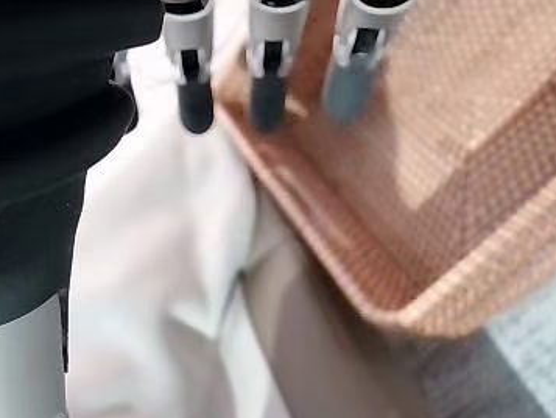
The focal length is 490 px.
Which is the closer of the two, the point at 531,99 or the point at 164,339?
the point at 164,339
How much more distant from the viewpoint is the point at 441,322 than the point at 265,35?
17.4 centimetres
What is the true 3D distance from the point at 531,99 to the point at 299,384?
27.4 centimetres
